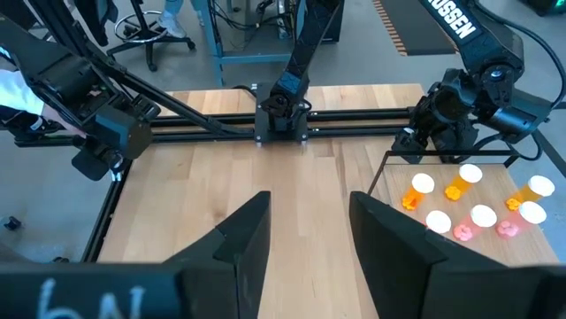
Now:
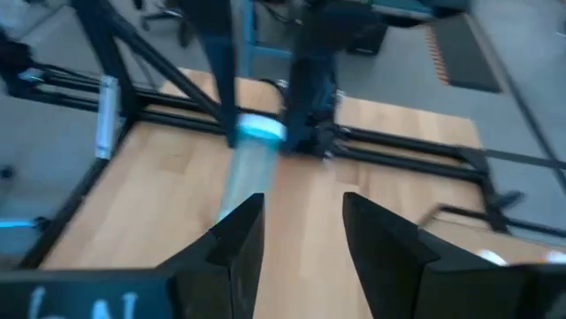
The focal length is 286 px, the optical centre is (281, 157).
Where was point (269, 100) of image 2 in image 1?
[246, 103]
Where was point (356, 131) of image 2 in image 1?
[324, 113]
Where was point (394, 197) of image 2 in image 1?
[364, 159]
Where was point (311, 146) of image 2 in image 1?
[289, 133]
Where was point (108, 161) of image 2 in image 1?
[123, 182]
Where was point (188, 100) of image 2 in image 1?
[178, 117]
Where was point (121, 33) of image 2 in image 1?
[115, 74]
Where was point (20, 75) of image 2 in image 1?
[30, 127]
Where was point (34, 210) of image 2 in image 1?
[50, 251]
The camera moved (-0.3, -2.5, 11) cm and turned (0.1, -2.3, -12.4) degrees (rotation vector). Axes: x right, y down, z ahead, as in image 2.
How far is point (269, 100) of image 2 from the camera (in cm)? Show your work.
Same point in image 1: (246, 103)
Lens distortion: small
Corrected for the turn = (246, 103) rotated by (-0.1, 2.3, 12.4) degrees = (270, 99)
Shift in x = 270 - 269 = 1 px, too small to triangulate
Depth ~ 68.2 cm
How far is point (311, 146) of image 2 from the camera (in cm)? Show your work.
Same point in image 1: (289, 133)
Lens distortion: small
Corrected for the turn = (289, 133) rotated by (-0.1, 2.3, 12.4) degrees = (305, 137)
Shift in y = 137 - 146 = -9 px, too small to triangulate
Depth ~ 57.4 cm
